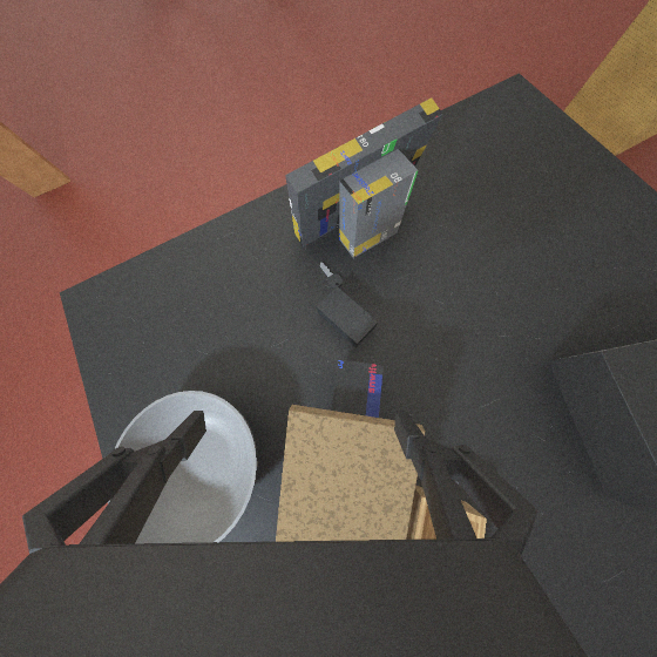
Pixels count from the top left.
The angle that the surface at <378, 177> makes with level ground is 0°.
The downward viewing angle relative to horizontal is 74°.
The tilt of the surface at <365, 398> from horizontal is 0°.
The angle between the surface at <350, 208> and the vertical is 0°.
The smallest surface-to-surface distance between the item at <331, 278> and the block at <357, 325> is 0.8 cm.
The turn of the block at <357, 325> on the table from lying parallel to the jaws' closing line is 44°.
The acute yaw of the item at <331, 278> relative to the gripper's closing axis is 56°.
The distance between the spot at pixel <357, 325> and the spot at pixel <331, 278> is 8.0 cm.
